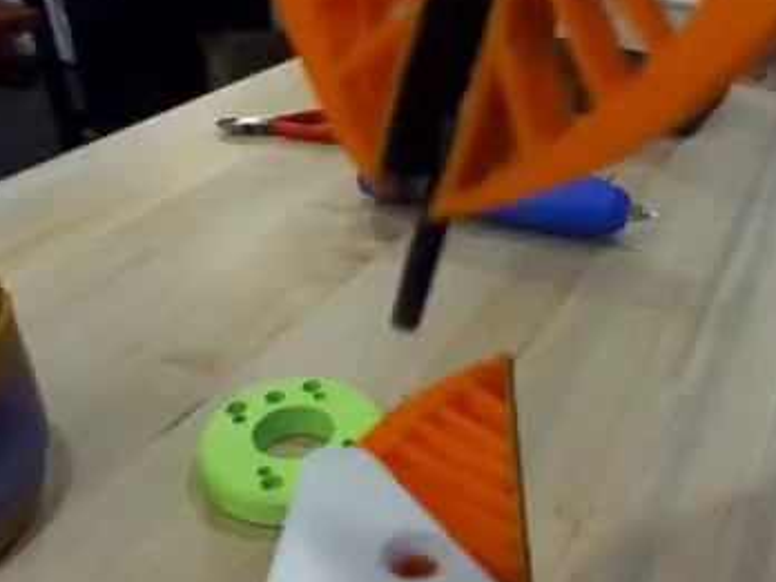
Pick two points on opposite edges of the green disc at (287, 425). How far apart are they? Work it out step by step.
Real size ≈ 8.7 cm
Endpoints: (215, 503), (331, 379)
Apparent size = √((331 - 215)² + (503 - 379)²) = 170 px
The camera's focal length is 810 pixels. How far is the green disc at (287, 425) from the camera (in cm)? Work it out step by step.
Depth = focal length × real size / apparent size = 810 × 8.7 / 170 = 41.5 cm
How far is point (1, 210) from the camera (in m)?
0.598
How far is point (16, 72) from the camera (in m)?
3.514
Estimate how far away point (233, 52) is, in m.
2.360
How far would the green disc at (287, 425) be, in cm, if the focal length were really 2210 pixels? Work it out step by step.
Depth = focal length × real size / apparent size = 2210 × 8.7 / 170 = 113.1 cm
